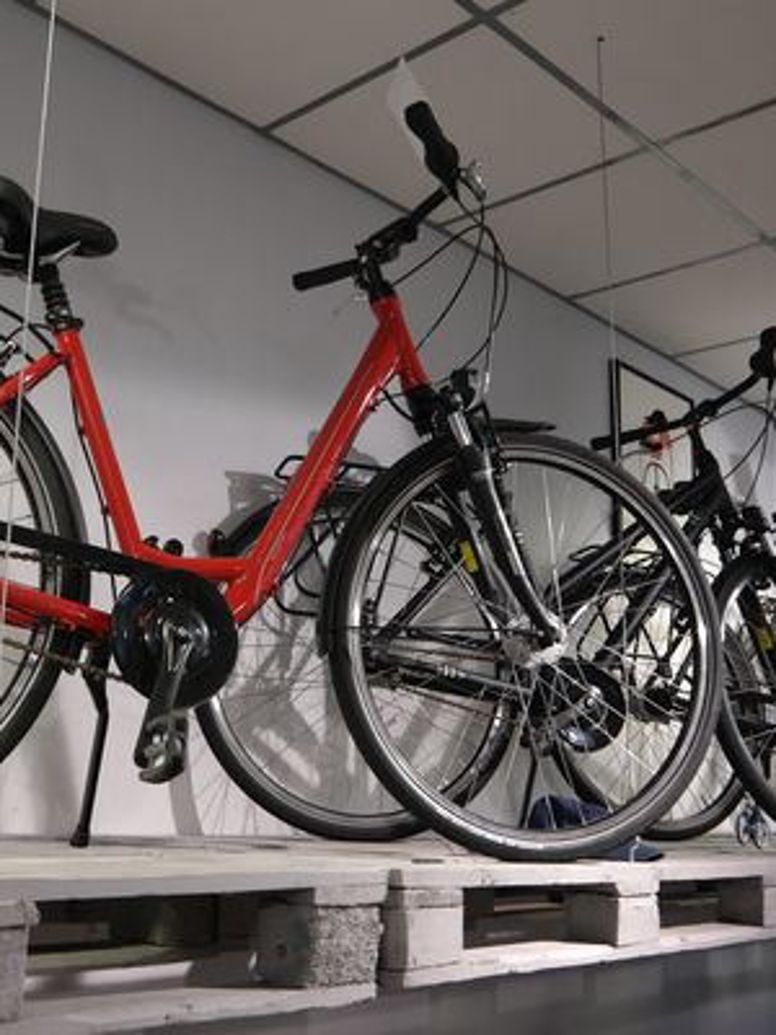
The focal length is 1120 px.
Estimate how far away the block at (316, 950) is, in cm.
144.2
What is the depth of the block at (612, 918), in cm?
190.5
